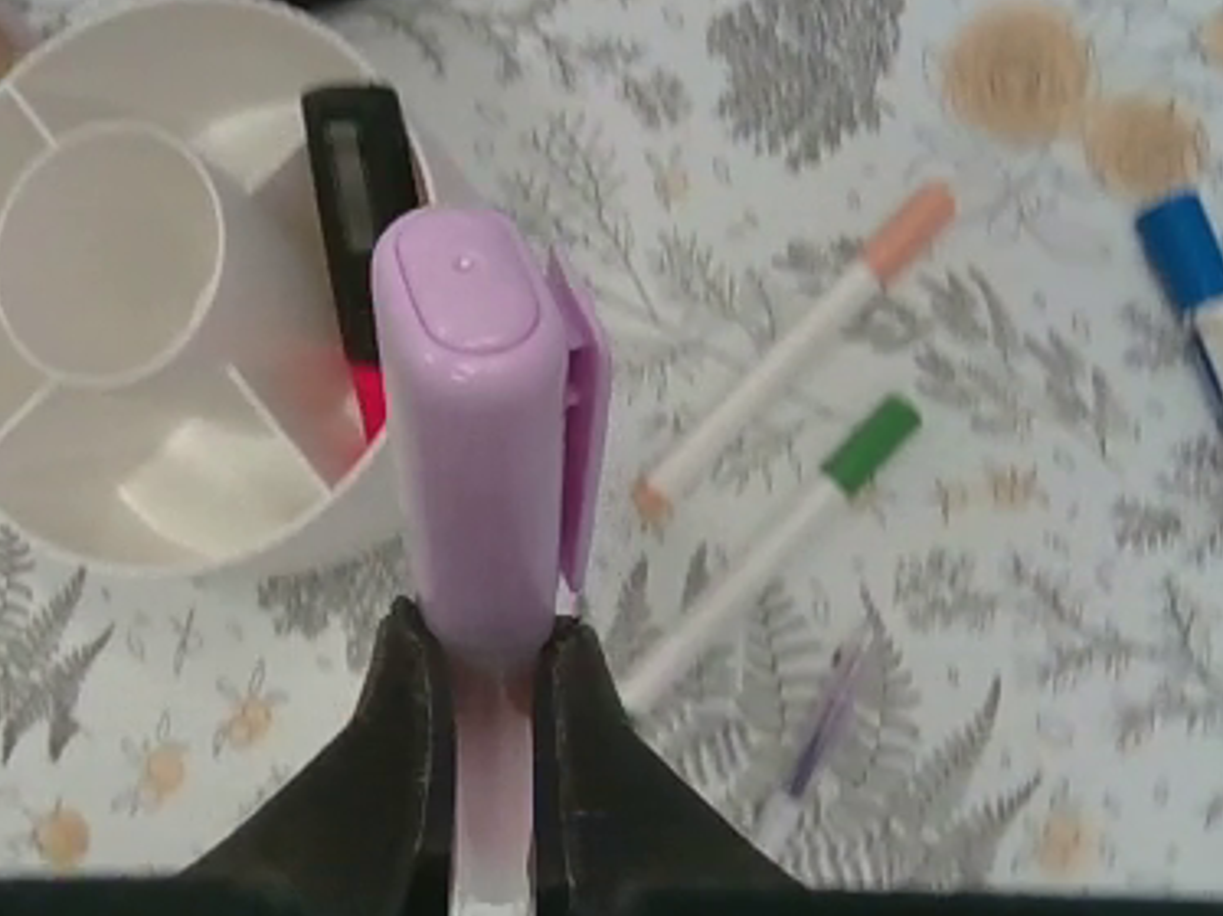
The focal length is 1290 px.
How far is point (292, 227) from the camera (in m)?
0.317
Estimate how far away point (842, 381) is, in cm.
36.8
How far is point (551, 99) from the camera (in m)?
0.399
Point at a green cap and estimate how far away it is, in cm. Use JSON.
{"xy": [868, 446], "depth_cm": 35.7}
